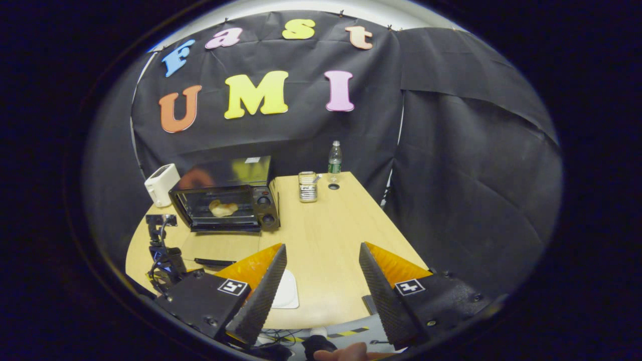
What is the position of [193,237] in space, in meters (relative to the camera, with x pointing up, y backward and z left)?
(-0.212, -0.399, 0.452)

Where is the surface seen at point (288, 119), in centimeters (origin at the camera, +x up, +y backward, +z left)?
(40.6, -80.5, 18.5)

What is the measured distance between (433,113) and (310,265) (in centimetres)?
101.8

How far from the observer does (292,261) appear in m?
0.387

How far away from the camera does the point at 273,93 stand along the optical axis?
2.325 feet

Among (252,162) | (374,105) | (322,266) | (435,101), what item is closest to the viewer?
(322,266)

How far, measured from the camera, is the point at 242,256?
378 mm

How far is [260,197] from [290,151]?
0.542m

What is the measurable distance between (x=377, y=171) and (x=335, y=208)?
2.171 ft

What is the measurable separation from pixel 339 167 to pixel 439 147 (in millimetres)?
595

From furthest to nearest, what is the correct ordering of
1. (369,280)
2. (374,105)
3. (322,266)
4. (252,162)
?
(374,105) → (252,162) → (322,266) → (369,280)

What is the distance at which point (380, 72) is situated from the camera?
2.454 feet

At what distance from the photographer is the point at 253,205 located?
43.8cm

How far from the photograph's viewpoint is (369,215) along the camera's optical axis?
1.864 feet

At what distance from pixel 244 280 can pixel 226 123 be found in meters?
0.904

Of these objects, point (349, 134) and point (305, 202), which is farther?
point (349, 134)

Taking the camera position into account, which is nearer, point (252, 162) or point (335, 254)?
point (335, 254)

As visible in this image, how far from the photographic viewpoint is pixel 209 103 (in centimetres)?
59.6

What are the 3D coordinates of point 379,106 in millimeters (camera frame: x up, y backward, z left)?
(566, -874, -373)

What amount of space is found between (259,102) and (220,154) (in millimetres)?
393

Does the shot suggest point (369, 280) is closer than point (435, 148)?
Yes

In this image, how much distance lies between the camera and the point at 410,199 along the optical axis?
39.13 inches

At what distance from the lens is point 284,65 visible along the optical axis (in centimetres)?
63.1
